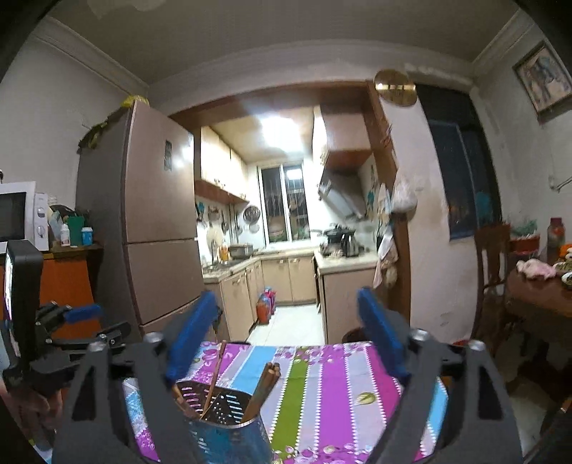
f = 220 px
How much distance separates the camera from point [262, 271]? 3.12 metres.
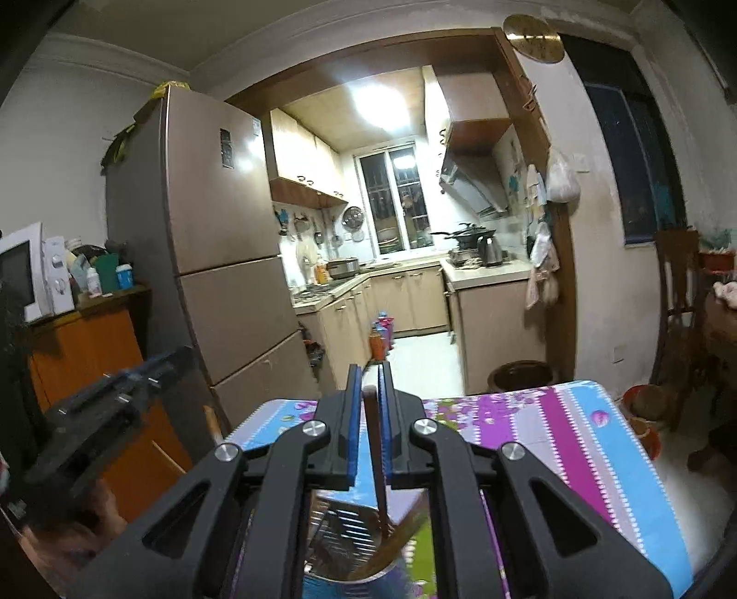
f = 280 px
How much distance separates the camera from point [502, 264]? 1.73 metres.
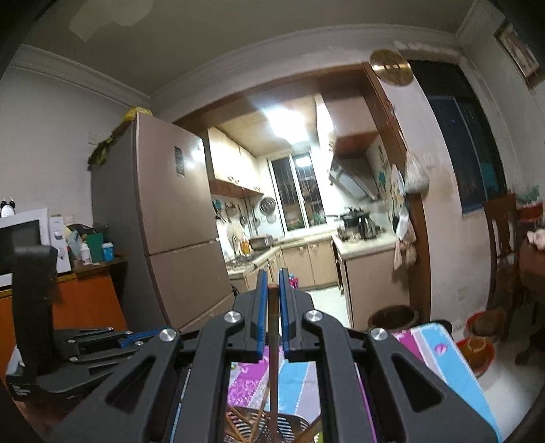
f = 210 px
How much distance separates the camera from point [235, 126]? 2.28 metres.
